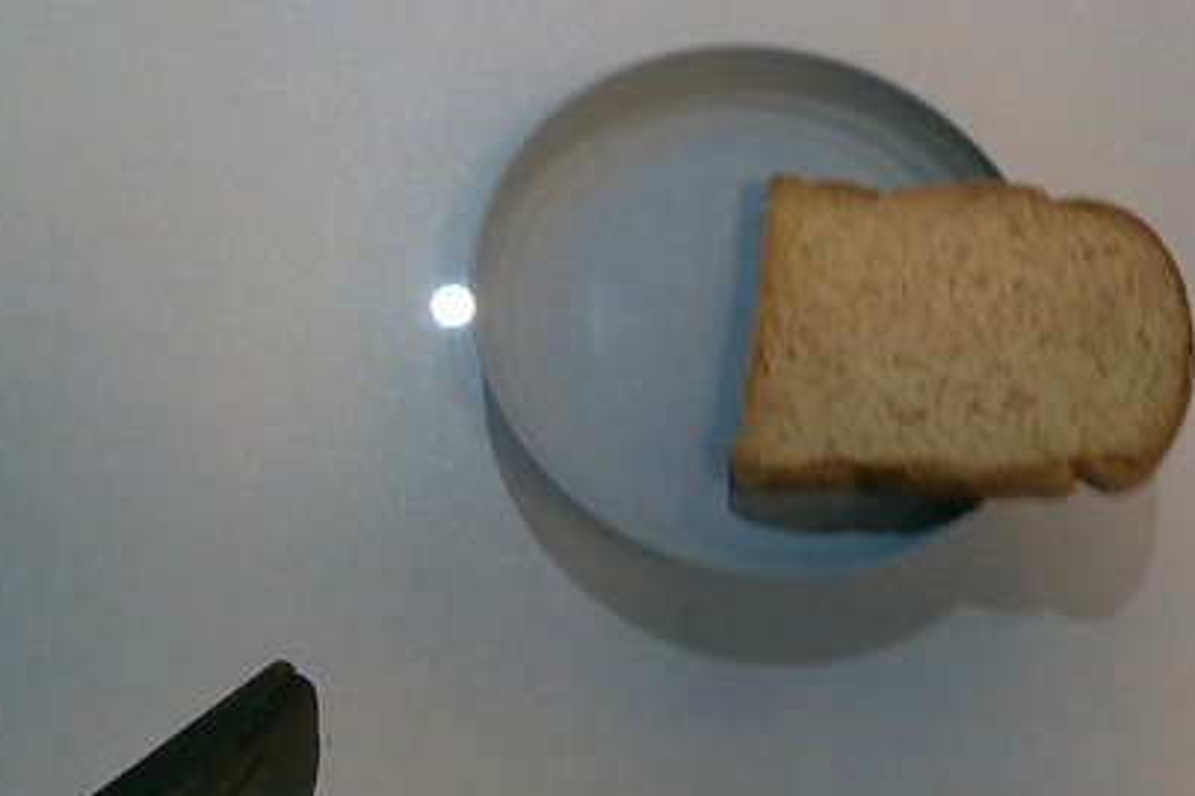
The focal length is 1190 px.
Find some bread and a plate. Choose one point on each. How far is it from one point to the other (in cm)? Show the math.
Bread: pixel (962, 341), depth ~ 37.4 cm
Plate: pixel (604, 285), depth ~ 40.1 cm
Offset across the image ~ 11.7 cm
Depth offset = 40.1 - 37.4 = 2.7 cm
Distance = sqrt(offset across the image**2 + depth offset**2) = sqrt(11.7**2 + 2.7**2) = 12.0 cm
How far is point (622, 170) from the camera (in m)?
0.417
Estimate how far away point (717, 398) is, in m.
0.390
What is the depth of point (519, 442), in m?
0.385
